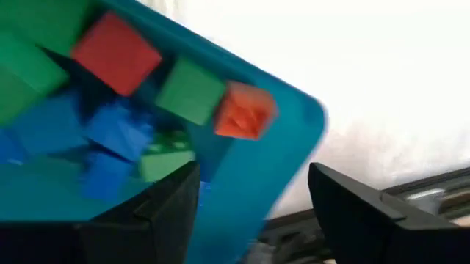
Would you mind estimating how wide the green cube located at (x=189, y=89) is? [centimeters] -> Approximately 3.1 centimeters.
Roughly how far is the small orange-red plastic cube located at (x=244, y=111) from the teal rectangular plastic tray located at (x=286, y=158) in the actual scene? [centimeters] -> Roughly 3.9 centimeters in a straight line.
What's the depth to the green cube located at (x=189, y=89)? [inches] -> The depth is 5.3 inches.
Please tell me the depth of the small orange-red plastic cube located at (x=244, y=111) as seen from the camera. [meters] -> 0.151 meters, roughly.
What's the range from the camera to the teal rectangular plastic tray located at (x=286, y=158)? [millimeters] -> 148 millimeters, roughly.
